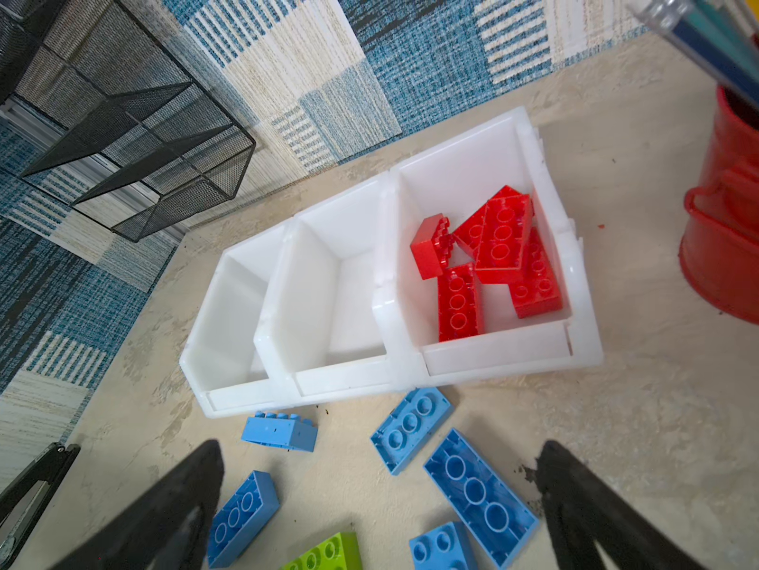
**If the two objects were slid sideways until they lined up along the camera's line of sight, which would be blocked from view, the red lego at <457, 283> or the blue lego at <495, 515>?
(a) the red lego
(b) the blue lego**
(a)

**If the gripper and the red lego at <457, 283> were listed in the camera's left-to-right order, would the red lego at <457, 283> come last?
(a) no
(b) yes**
(b)

